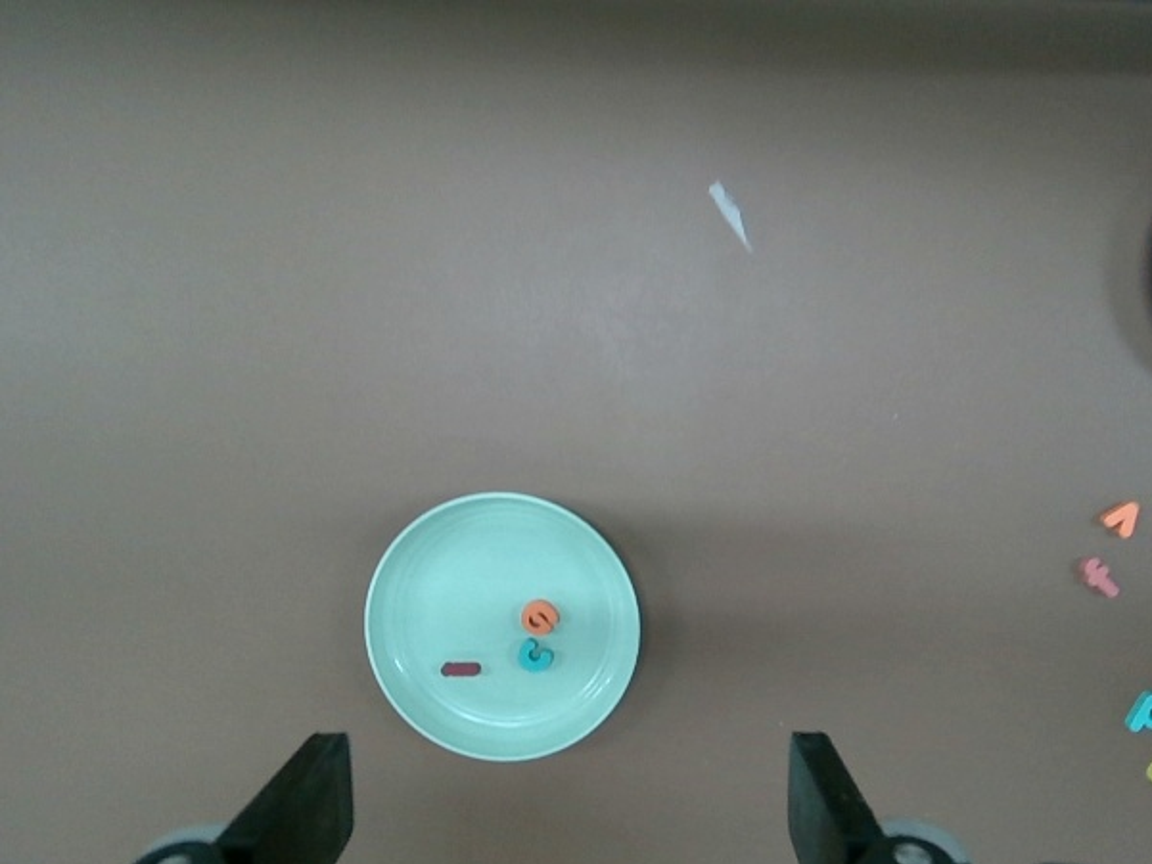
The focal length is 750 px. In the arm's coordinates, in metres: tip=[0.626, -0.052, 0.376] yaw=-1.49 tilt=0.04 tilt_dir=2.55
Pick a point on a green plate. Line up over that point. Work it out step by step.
Green plate: at (453, 583)
Where the gripper would land: (619, 488)
Offset right in the picture ≈ -0.124 m
Offset up in the picture ≈ -0.067 m
Picture right, in the arm's axes = (cos(yaw), sin(yaw)) = (cos(-1.49), sin(-1.49)) = (0.081, -0.997)
Picture up, in the arm's axes = (-sin(yaw), cos(yaw)) = (0.997, 0.081)
Move = offset right × picture right + offset up × picture up = -0.124 × (0.081, -0.997) + (-0.067) × (0.997, 0.081) = (-0.077, 0.118) m
Target = tip + move = (0.626, -0.052) + (-0.077, 0.118) = (0.549, 0.066) m
Distance to move = √((-0.077)² + 0.118²) = 0.141 m
Lined up before moving (within 0.02 m)? 0.141 ≥ 0.02, so no
